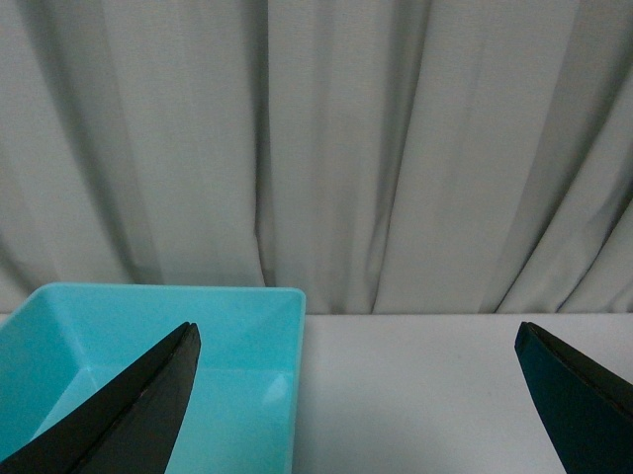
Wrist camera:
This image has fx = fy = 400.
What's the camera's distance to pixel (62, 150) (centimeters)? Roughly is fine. 34
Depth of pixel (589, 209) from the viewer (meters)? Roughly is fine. 0.39
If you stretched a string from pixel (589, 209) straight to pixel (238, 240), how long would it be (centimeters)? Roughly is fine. 35
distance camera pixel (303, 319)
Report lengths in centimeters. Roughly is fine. 32
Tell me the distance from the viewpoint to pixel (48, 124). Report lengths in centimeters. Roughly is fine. 32
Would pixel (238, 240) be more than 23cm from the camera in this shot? yes
